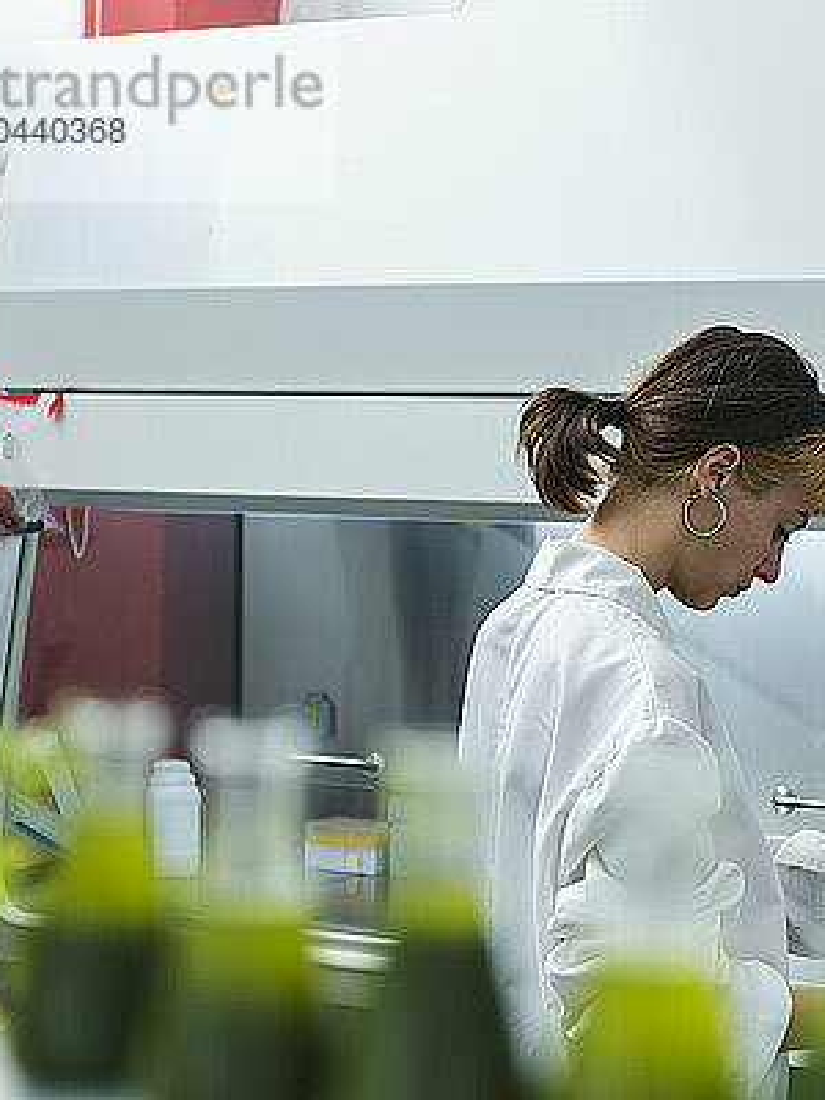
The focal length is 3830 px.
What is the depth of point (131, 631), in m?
3.943
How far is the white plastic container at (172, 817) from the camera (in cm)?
183.7
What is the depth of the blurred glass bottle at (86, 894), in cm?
162.8
